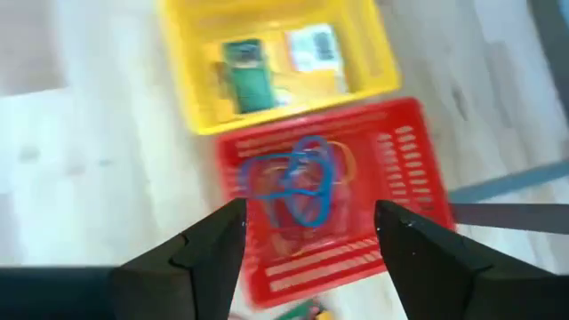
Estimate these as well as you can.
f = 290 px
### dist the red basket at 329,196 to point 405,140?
7.4 cm

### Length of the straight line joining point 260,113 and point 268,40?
6.4 cm

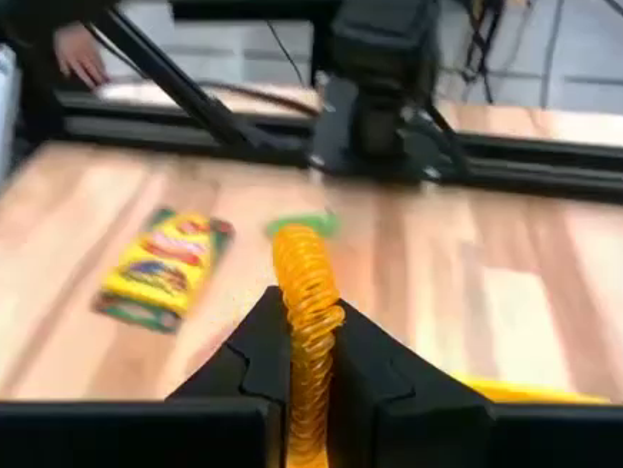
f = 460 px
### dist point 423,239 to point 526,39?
320.9 cm

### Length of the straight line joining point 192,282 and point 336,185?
18.2 cm

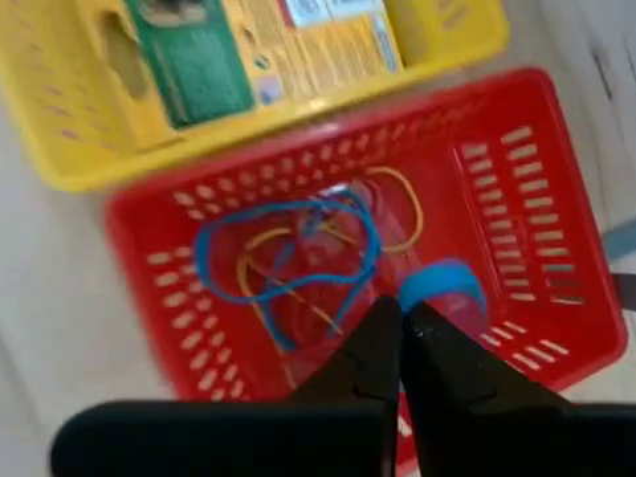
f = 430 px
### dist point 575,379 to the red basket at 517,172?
8.2 cm

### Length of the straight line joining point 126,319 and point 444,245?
13.8 cm

